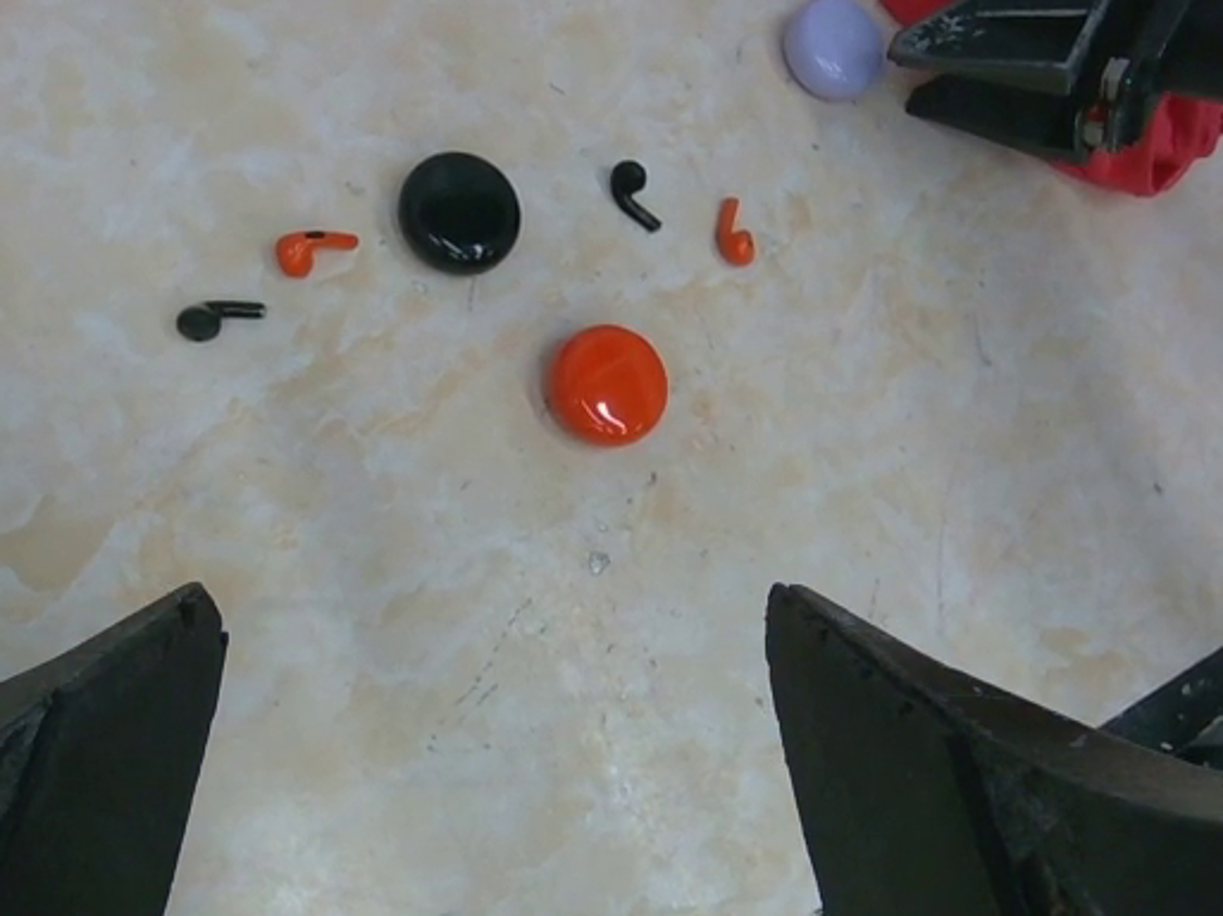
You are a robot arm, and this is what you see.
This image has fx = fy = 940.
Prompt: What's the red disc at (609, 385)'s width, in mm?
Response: 50 millimetres

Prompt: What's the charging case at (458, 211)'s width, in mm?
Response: 48 millimetres

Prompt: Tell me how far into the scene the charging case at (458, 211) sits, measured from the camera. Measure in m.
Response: 0.358 metres

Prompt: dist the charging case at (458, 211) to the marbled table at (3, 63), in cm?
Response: 17.3 centimetres

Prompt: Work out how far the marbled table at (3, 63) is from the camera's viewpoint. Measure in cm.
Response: 33.5 centimetres

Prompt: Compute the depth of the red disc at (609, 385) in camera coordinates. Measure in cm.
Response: 36.4 centimetres

